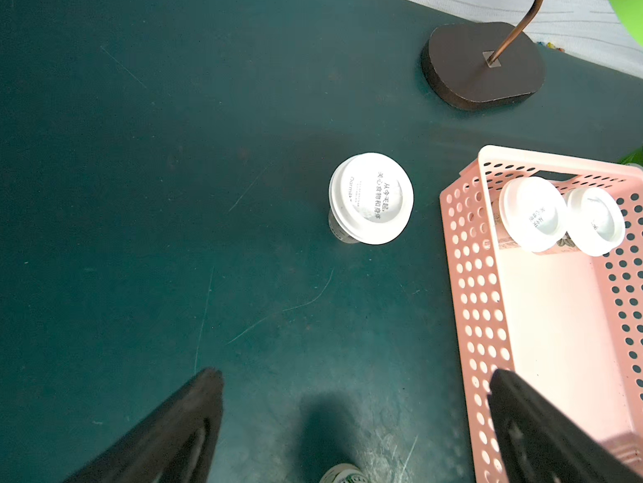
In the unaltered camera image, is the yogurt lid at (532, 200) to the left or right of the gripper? Right.
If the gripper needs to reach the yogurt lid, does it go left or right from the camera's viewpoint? Right.
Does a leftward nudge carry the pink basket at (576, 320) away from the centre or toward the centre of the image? Toward the centre.
